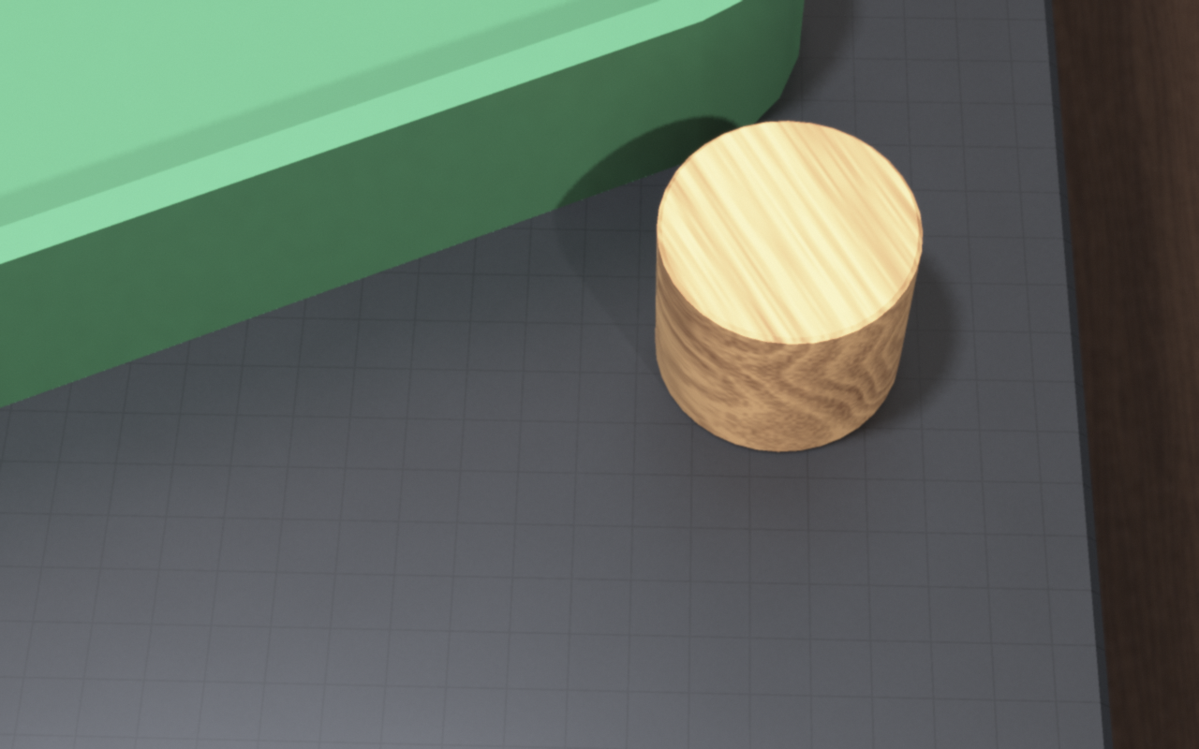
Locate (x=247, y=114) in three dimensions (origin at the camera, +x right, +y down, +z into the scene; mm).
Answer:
(-70, -52, 461)

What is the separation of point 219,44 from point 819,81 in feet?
0.398

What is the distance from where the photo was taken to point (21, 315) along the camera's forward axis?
0.411 meters

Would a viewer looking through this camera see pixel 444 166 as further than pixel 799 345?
Yes

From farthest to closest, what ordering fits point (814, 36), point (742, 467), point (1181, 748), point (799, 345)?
point (1181, 748) > point (814, 36) > point (742, 467) > point (799, 345)

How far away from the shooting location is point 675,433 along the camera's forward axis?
16.85 inches

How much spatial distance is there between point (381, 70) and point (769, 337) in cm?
11.8

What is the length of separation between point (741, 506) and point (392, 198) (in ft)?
0.280

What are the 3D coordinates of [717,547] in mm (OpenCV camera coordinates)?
(21, 31, 417)

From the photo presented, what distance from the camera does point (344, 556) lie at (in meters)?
0.417

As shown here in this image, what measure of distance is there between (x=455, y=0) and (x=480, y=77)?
6.5 centimetres

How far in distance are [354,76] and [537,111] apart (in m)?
0.058

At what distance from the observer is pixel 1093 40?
131.4cm

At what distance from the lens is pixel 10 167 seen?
45.6 cm

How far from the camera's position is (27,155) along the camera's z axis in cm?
45.7

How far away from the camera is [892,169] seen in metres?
0.407

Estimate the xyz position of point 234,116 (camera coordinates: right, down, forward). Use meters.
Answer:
(-0.073, -0.051, 0.461)

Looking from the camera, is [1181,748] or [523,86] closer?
[523,86]

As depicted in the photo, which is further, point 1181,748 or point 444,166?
point 1181,748

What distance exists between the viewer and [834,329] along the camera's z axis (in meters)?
0.391

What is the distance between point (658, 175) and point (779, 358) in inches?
2.90

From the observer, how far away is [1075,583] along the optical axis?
1.353 feet

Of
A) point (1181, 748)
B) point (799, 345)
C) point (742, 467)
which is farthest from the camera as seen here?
point (1181, 748)
